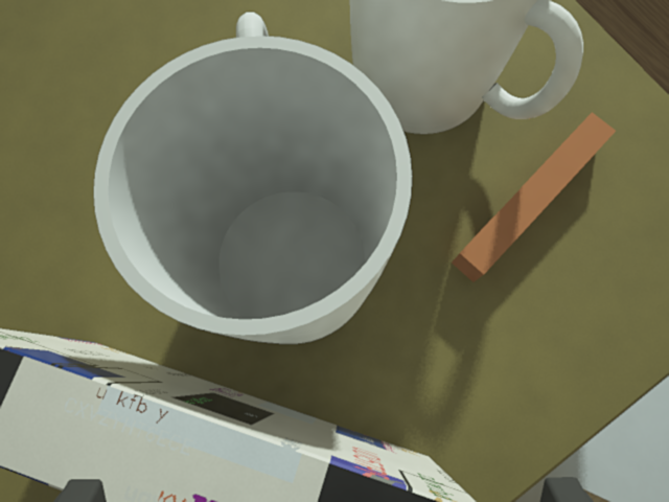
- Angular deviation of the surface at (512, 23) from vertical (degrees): 1
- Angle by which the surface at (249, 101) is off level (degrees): 88
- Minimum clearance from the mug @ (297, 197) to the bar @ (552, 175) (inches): 1.5
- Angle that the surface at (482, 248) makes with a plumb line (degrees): 90
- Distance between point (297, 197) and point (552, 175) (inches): 5.1
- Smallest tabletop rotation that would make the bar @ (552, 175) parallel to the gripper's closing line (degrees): 46
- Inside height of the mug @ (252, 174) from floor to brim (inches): 4.6
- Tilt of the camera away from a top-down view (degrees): 14
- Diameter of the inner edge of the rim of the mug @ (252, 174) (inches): 3.4
